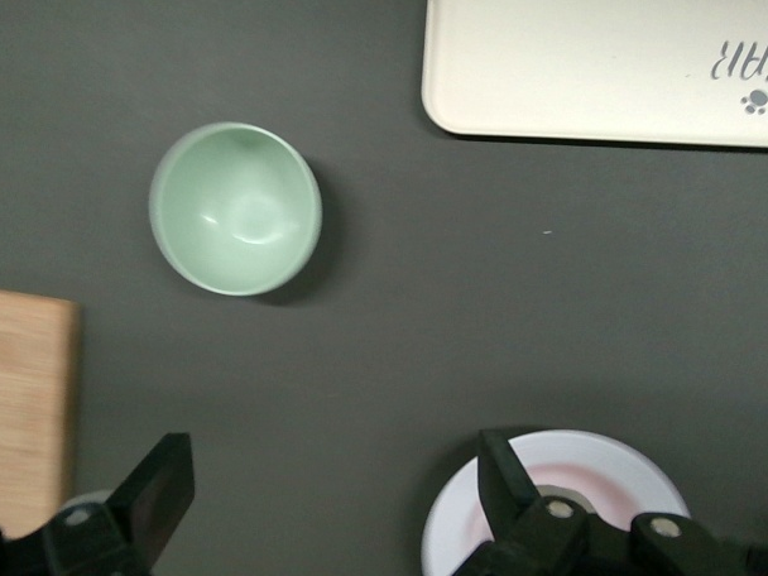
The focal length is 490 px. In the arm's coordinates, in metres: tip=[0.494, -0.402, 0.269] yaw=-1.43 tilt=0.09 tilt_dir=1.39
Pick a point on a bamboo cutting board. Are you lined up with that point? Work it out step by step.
Bamboo cutting board: at (17, 336)
Where the gripper would land: (383, 329)
Gap right in the picture ≈ -0.343 m
Gap up in the picture ≈ -0.001 m
Picture right, in the arm's axes = (cos(yaw), sin(yaw)) = (cos(-1.43), sin(-1.43)) = (0.140, -0.990)
Picture up, in the arm's axes = (-sin(yaw), cos(yaw)) = (0.990, 0.140)
Move = gap right * picture right + gap up * picture up = -0.343 * (0.140, -0.990) + (-0.001) * (0.990, 0.140) = (-0.049, 0.339) m
New position = tip + move = (0.494, -0.402) + (-0.049, 0.339) = (0.445, -0.063) m
Length of the move = sqrt((-0.049)^2 + 0.339^2) = 0.343 m
Lined up (within 0.02 m)? 0.343 >= 0.02, so no
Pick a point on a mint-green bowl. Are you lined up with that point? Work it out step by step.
Mint-green bowl: at (235, 202)
Where the gripper would land: (383, 329)
Gap right in the picture ≈ -0.129 m
Gap up in the picture ≈ 0.116 m
Picture right, in the arm's axes = (cos(yaw), sin(yaw)) = (cos(-1.43), sin(-1.43)) = (0.140, -0.990)
Picture up, in the arm's axes = (-sin(yaw), cos(yaw)) = (0.990, 0.140)
Move = gap right * picture right + gap up * picture up = -0.129 * (0.140, -0.990) + 0.116 * (0.990, 0.140) = (0.097, 0.144) m
New position = tip + move = (0.494, -0.402) + (0.097, 0.144) = (0.591, -0.258) m
Length of the move = sqrt(0.097^2 + 0.144^2) = 0.174 m
Lined up (within 0.02 m)? 0.174 >= 0.02, so no
